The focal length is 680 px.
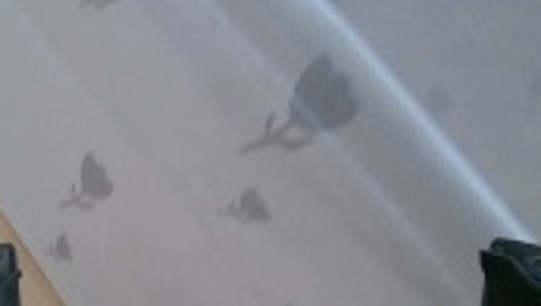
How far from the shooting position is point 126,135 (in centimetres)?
23.3

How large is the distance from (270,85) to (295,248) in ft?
0.159

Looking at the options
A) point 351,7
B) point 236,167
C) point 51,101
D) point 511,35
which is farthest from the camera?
point 351,7

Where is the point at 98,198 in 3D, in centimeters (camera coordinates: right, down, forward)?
(-6.6, 1.7, 25.5)

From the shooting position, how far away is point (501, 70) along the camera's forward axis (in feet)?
1.432

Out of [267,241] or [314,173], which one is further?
[267,241]

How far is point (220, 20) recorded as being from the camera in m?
0.192

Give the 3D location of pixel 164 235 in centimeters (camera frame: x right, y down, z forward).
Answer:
(-3.8, 2.9, 23.7)

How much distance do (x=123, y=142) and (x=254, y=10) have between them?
0.076 meters

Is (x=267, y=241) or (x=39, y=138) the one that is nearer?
(x=267, y=241)

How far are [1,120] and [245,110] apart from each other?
5.45 inches

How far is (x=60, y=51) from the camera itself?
0.240 m

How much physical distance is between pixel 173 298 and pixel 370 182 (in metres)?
0.102

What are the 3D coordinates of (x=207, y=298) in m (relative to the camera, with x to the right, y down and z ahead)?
(-0.022, 0.051, 0.232)

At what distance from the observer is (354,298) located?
193 mm

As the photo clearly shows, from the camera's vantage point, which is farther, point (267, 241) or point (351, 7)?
point (351, 7)

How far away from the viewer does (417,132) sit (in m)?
0.168

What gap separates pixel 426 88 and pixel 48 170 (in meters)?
0.279

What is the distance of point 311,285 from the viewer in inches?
7.92

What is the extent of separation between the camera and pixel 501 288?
0.308 feet

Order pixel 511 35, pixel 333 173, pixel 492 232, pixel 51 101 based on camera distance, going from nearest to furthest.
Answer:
pixel 492 232
pixel 333 173
pixel 51 101
pixel 511 35

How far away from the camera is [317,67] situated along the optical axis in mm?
178

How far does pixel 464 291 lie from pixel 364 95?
0.177 ft
